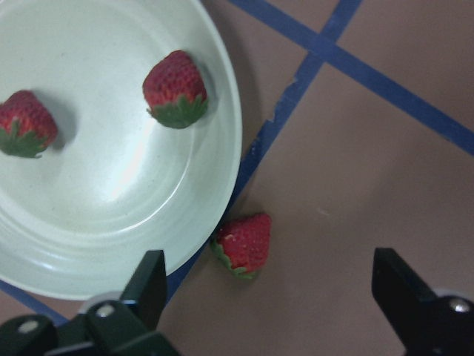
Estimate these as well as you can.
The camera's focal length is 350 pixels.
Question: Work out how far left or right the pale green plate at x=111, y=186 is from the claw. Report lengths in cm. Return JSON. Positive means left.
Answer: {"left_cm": 8.9}

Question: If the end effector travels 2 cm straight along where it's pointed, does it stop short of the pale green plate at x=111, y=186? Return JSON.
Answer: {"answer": true}

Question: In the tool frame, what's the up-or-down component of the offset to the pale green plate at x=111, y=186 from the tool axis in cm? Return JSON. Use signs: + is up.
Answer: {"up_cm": 2.4}

